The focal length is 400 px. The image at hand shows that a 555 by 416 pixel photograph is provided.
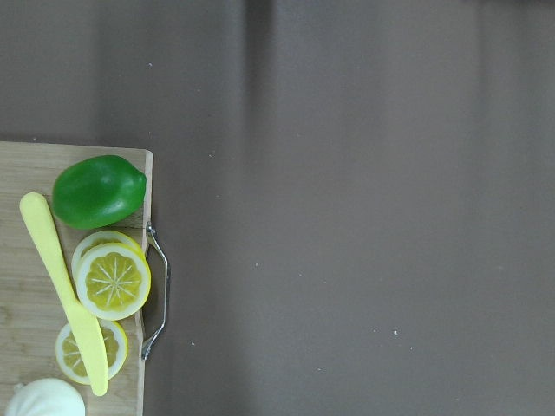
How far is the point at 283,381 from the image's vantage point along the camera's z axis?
0.35 m

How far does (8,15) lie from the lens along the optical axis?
0.34m

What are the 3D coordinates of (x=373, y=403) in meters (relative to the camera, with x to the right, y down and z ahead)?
(0.083, 0.173, 0.353)

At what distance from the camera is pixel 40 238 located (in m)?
0.32

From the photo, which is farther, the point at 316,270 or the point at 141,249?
the point at 316,270

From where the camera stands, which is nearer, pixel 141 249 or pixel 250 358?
pixel 141 249

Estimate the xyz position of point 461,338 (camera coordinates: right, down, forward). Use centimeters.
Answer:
(16.1, 11.6, 35.2)

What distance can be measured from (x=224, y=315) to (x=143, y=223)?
10.5cm

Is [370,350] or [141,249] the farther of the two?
[370,350]

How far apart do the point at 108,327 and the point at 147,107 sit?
0.607 feet

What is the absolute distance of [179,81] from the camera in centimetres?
34.0

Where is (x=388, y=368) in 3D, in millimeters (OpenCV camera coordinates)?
(97, 142, 352)

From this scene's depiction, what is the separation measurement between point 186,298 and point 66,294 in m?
0.09

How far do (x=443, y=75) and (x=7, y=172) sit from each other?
37.1 centimetres

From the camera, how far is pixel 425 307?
35.0 centimetres

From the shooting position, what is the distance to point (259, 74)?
0.34 meters

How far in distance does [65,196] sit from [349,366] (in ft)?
0.88

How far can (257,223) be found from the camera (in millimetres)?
345

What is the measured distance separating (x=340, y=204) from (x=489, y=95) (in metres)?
0.16

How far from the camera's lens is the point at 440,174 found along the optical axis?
1.134 feet

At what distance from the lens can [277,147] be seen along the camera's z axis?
0.34m
